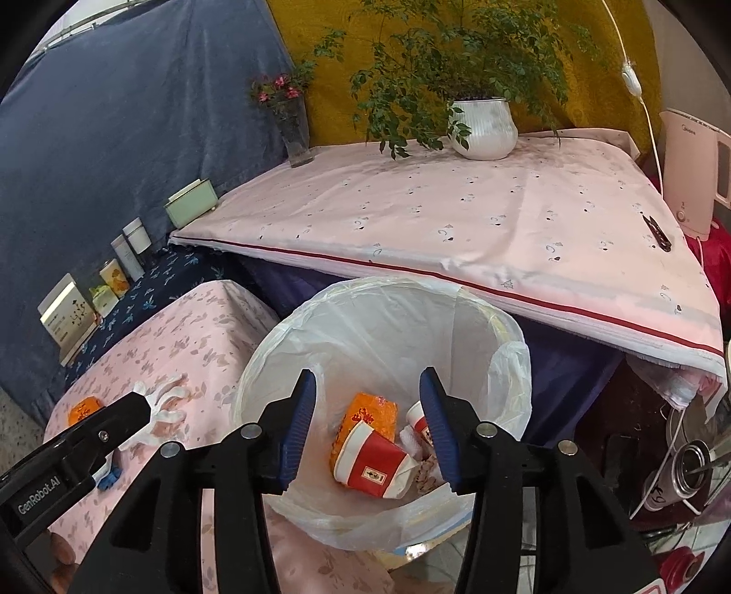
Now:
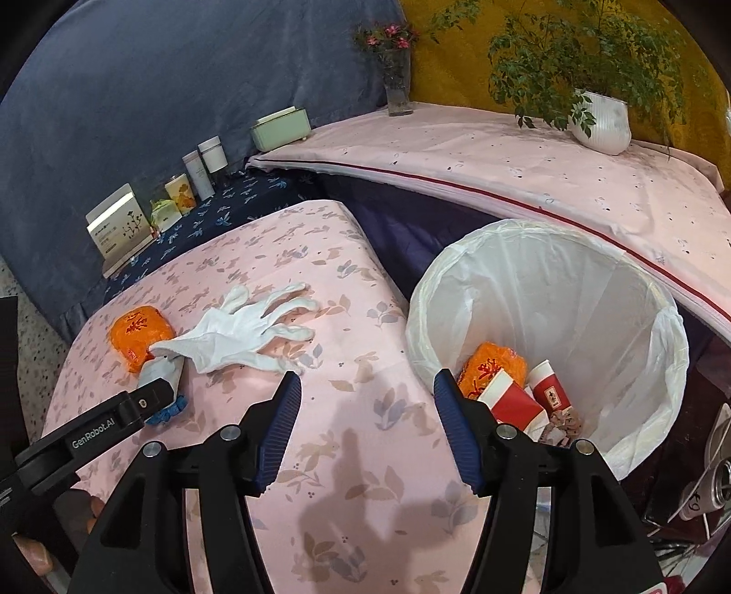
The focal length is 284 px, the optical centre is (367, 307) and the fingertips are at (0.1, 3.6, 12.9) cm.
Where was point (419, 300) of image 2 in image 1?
[240, 385]
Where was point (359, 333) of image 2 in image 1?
[208, 414]
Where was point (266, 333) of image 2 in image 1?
[154, 418]
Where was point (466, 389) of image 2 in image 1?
[341, 439]
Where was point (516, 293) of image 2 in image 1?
[369, 347]
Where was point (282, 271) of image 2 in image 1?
[172, 362]
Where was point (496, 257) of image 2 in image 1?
[334, 321]
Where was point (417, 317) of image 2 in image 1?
[236, 400]
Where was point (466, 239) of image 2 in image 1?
[293, 315]
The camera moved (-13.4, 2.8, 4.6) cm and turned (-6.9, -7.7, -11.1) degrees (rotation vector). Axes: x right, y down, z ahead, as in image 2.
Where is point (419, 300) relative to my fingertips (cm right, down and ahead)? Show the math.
Match in image 1: (240, 385)
Lens distortion: too large to triangulate
Depth by eye ≈ 21.3 cm
Right of the camera = (x - centre x) * depth / focal length = (419 - 367) * 21.3 / 284 = 3.9 cm
Down from the camera = (y - centre y) * depth / focal length = (300 - 307) * 21.3 / 284 = -0.5 cm
From the fingertips = (right, down, depth) - fingertips = (3.9, -0.5, 21.3) - (0.1, 3.6, 12.9) = (3.8, -4.1, 8.4) cm
Would the fingertips close on that exact spot? no
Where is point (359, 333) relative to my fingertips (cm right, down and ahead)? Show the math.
Match in image 1: (208, 414)
Lens distortion: too large to triangulate
Depth by eye ≈ 22.3 cm
Right of the camera = (x - centre x) * depth / focal length = (359 - 367) * 22.3 / 284 = -0.6 cm
Down from the camera = (y - centre y) * depth / focal length = (333 - 307) * 22.3 / 284 = 2.0 cm
From the fingertips = (right, down, depth) - fingertips = (-0.6, 2.0, 22.3) - (0.1, 3.6, 12.9) = (-0.7, -1.6, 9.4) cm
Would the fingertips close on that exact spot? no
